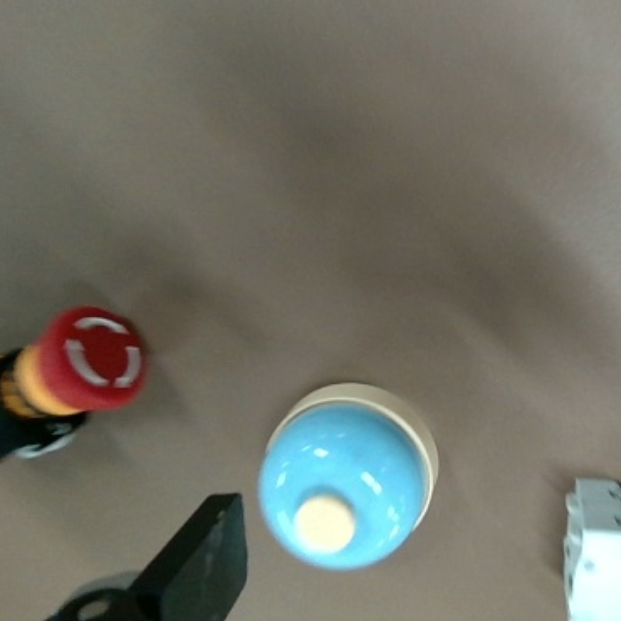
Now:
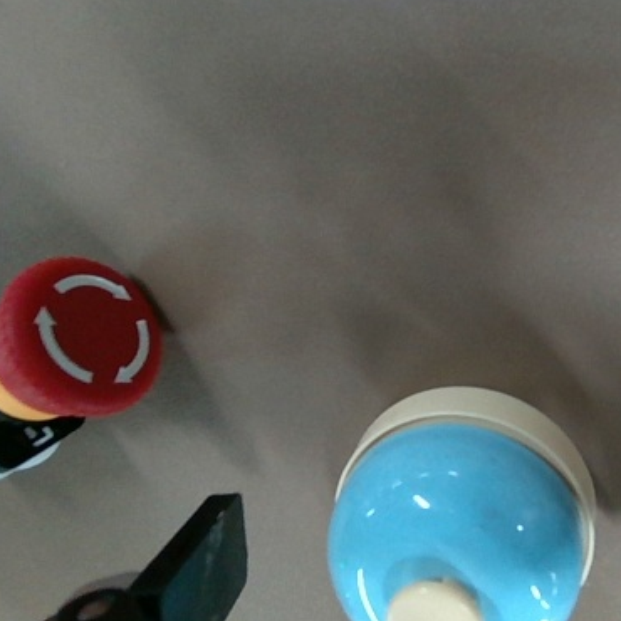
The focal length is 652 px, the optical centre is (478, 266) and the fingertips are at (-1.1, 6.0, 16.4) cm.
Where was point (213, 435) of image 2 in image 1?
[180, 424]
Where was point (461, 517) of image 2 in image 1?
[343, 460]
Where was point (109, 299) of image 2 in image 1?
[110, 333]
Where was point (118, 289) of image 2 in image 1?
[116, 326]
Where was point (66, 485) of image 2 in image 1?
[70, 467]
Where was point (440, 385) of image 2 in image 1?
[337, 382]
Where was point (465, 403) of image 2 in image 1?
[351, 392]
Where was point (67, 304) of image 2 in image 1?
[84, 336]
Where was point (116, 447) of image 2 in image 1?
[107, 436]
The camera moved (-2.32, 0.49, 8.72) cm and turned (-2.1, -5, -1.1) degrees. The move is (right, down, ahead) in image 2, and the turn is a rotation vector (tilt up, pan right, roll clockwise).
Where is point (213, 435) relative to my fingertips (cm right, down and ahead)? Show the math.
Same point in image 1: (180, 424)
Lens distortion: small
Corrected for the turn = (180, 424) rotated by (2.1, 5, 1.1) degrees = (246, 389)
Disparity in y = 389 - 435 = -46 px
Pixels from centre = 389 - 266 = 123 px
Depth = (focal length * move down - pixels from centre * move ahead) / disparity = (652 * 0.49 - 123 * 8.72) / (-46) = (319.48 - 1072.56) / (-46) = -753.08 / (-46) = 16.4 cm
Right of the camera = (x - centre x) * depth / focal length = (213 - 478) * 16.4 / 652 = -6.7 cm
Down from the camera = (y - centre y) * depth / focal length = (435 - 266) * 16.4 / 652 = 4.3 cm
Offset = (right, down, depth) - fingertips = (-6.7, 4.3, 16.4) - (-1.1, 6.0, 16.4) = (-5.6, -1.7, 0.0) cm
Between the fingers? no
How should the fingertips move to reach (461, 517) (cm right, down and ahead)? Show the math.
Same point in image 1: (343, 460)
Lens distortion: small
Corrected for the turn = (343, 460) rotated by (2.1, 5, 1.1) degrees = (399, 430)
Disparity in y = 430 - 517 = -87 px
Pixels from centre = 430 - 266 = 164 px
Depth = (focal length * move down - pixels from centre * move ahead) / disparity = (652 * 0.49 - 164 * 8.72) / (-87) = (319.48 - 1430.08) / (-87) = -1110.6 / (-87) = 12.8 cm
Right of the camera = (x - centre x) * depth / focal length = (461 - 478) * 12.8 / 652 = -0.3 cm
Down from the camera = (y - centre y) * depth / focal length = (517 - 266) * 12.8 / 652 = 4.9 cm
Offset = (right, down, depth) - fingertips = (-0.3, 4.9, 12.8) - (-1.1, 6.0, 16.4) = (0.8, -1.1, -3.6) cm
Between the fingers? maybe
